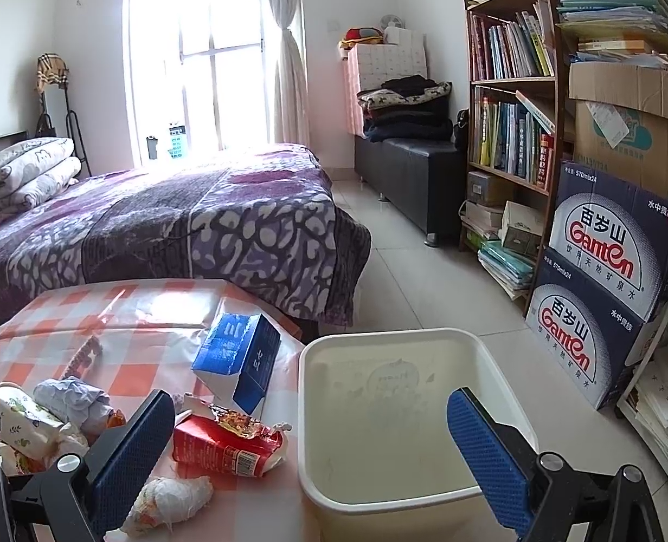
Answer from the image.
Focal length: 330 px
Judging by depth only, is the spot at (53, 248) nearer to the viewer than the spot at (134, 522)? Return a boolean. -> false
In this image, which is closer: the spot at (169, 282) or the spot at (184, 515)? -> spot at (184, 515)
Given 30 cm, is the spot at (187, 511) nearer the camera than that? Return a boolean. -> true
Report the point-to-point distance between the spot at (184, 515) and the spot at (339, 388). (Unit: cm) Leave out the unit. -> 26.8
